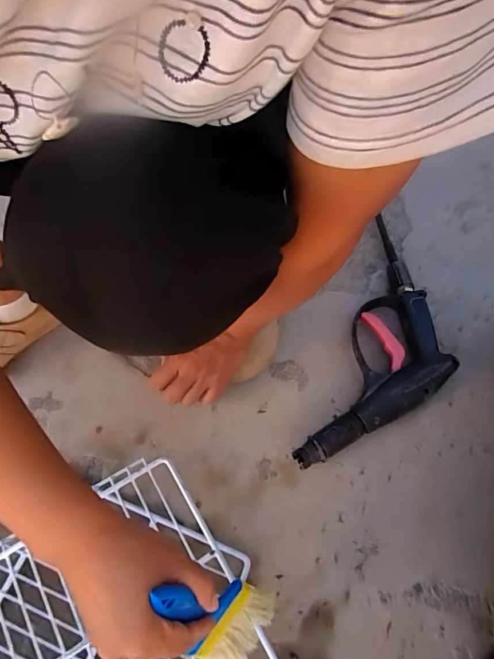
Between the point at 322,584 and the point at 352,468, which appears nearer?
the point at 322,584

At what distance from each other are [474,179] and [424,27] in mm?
631

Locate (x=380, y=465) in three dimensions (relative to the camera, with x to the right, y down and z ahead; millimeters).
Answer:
(164, 166, 490)

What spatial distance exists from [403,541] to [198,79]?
0.479 m

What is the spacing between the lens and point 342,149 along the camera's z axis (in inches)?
8.56

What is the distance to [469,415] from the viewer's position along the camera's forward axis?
51.1cm

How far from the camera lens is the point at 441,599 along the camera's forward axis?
1.376 feet

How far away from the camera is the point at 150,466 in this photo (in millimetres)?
475

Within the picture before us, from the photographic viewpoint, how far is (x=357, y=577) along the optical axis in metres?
0.437

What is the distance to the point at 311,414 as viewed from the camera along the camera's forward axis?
52.2cm

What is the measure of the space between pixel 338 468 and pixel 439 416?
0.149 m

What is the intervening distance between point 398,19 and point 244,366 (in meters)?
0.404

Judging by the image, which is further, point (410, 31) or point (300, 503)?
point (300, 503)

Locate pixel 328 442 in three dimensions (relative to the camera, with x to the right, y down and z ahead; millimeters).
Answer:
(97, 134, 475)

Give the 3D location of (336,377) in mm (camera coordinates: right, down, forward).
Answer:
(121, 65, 545)

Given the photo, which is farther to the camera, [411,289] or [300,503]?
[411,289]

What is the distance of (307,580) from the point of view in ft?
1.440

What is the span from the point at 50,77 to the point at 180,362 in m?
0.352

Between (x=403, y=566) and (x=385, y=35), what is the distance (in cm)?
48.0

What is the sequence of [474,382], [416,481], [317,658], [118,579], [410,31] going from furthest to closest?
[474,382] → [416,481] → [317,658] → [118,579] → [410,31]

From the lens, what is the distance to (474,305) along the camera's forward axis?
0.579m

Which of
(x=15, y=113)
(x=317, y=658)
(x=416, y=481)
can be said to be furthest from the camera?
(x=416, y=481)

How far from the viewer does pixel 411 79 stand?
17.7 cm
